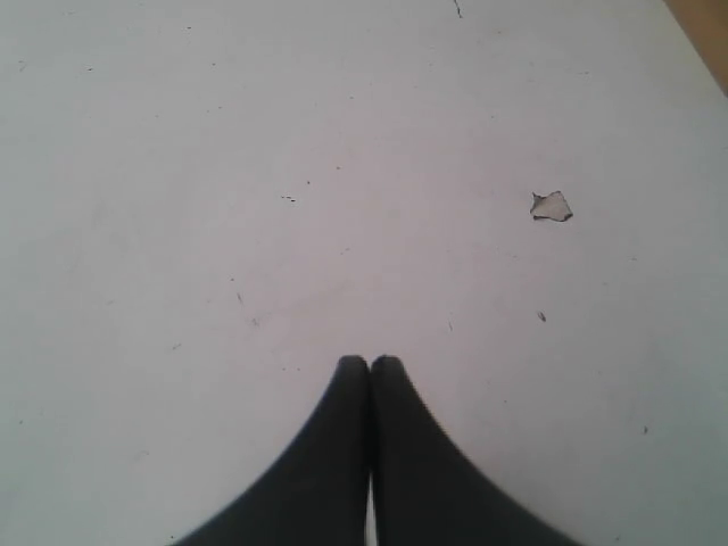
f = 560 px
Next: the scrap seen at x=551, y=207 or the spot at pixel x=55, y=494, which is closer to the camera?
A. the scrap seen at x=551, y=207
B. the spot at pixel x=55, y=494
B. the spot at pixel x=55, y=494
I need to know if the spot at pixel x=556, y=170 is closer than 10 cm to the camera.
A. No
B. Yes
A. No
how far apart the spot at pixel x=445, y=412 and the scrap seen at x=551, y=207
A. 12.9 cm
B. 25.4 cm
A. 12.9 cm
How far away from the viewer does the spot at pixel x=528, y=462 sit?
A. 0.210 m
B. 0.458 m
A. 0.210 m
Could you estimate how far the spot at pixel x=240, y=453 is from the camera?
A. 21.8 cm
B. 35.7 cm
A. 21.8 cm
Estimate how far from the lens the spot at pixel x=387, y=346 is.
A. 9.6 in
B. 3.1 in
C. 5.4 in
A. 9.6 in
